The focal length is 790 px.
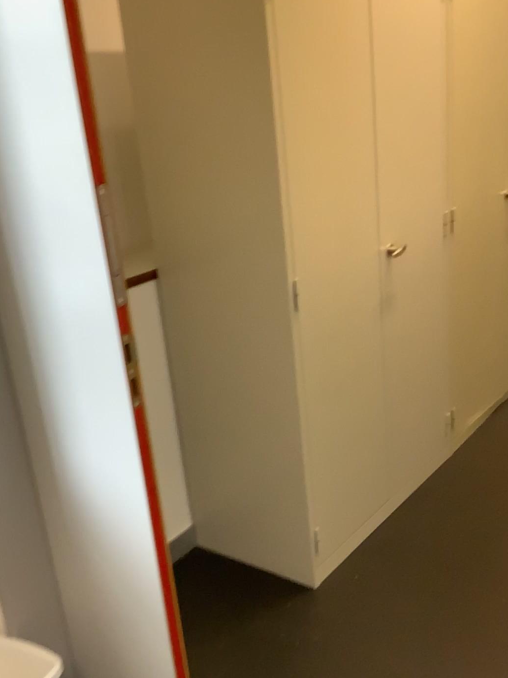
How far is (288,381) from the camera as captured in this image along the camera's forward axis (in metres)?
2.26

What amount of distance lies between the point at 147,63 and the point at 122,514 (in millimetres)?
1230

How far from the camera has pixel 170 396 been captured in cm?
253

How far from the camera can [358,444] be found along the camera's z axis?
2584 millimetres

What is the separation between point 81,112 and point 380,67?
4.26 feet

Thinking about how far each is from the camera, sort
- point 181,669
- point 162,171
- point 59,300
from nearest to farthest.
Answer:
point 59,300 < point 181,669 < point 162,171

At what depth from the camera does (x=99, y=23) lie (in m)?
2.20

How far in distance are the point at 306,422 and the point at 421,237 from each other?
2.94 ft

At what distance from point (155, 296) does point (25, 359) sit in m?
0.79

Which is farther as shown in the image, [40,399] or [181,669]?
[181,669]

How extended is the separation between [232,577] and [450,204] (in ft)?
5.14

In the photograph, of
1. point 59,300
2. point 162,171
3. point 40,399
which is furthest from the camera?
point 162,171

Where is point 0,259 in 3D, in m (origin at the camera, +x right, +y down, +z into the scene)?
(-0.53, -0.16, 1.65)

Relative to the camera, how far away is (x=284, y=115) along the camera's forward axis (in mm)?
2106

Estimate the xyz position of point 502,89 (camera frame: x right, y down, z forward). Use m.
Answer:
(0.99, -1.00, 3.21)

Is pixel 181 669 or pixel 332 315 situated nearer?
pixel 181 669

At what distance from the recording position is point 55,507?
6.09 feet

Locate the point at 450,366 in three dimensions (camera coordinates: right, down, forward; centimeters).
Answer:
(79, 11, 316)

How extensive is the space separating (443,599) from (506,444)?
1.13 metres

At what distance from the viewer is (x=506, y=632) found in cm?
219

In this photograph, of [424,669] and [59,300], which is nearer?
[59,300]

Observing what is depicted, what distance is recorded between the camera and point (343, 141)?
2278 mm

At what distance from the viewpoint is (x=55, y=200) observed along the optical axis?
149 centimetres
